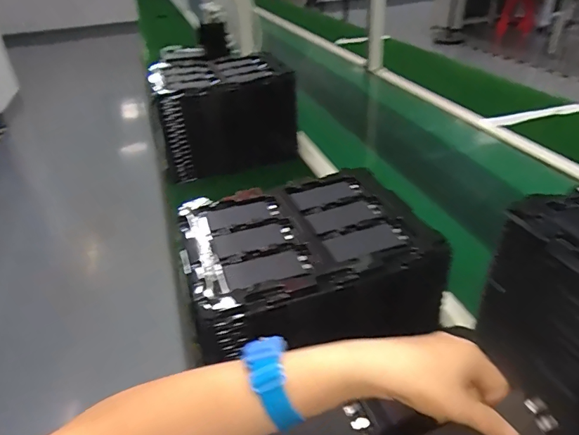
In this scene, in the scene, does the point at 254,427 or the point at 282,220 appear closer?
the point at 254,427

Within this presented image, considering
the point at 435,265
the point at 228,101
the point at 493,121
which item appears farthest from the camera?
the point at 493,121

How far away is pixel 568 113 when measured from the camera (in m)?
1.079

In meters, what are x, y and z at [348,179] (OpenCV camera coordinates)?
(0.084, -0.053, 0.615)

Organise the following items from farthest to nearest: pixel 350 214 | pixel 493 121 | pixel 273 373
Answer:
pixel 493 121, pixel 350 214, pixel 273 373

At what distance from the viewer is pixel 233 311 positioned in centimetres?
41.7

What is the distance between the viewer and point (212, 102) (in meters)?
0.800

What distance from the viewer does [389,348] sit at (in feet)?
1.040

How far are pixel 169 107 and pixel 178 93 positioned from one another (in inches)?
1.30

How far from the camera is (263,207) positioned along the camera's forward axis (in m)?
0.569

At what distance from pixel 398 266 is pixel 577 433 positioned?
0.668ft

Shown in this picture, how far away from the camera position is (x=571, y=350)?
14.67 inches

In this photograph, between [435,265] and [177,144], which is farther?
[177,144]

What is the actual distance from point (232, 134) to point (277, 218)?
1.161 ft

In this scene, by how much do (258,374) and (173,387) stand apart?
7.1 centimetres

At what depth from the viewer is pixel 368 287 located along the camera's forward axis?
45.4cm

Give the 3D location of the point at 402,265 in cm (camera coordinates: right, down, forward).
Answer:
(11.9, 5.0, 45.8)

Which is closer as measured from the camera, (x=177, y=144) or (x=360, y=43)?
(x=177, y=144)

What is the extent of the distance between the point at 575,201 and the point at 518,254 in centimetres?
7.6

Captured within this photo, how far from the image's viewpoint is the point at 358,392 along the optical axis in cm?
30.9

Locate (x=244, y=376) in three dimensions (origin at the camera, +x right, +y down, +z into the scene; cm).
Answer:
(-3.1, 11.1, 30.5)

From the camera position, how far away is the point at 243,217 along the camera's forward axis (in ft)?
1.803

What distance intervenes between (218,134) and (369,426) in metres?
0.601
